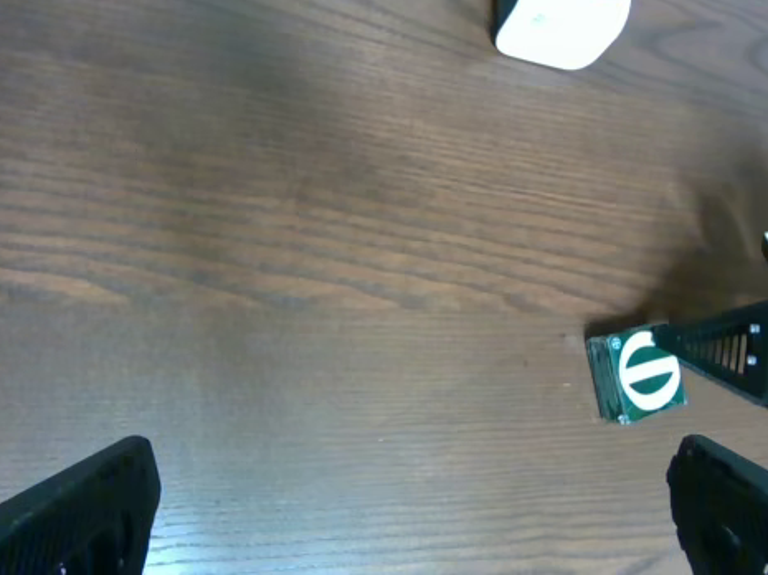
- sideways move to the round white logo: Right: 0.165 m.
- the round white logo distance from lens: 0.384 m.
